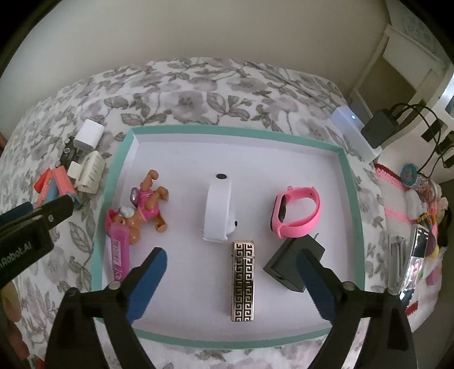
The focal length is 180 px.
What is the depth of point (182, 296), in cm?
15.2
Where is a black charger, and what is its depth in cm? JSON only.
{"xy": [287, 267], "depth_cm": 14.1}
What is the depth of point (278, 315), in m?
0.150
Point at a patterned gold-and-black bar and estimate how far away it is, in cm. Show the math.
Position in the image: (243, 281)
Edges: (231, 281), (254, 281)
Apparent size = 254 − 231 = 23 px
Real size ≈ 2.0 cm
Distance = focal length × real size ÷ apparent size = 180 × 2.0 ÷ 23 = 15.7 cm
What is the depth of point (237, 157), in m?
0.210
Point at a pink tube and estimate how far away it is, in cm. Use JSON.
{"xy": [118, 255], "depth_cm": 12.7}
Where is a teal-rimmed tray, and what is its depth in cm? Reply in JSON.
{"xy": [235, 133], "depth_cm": 20.2}
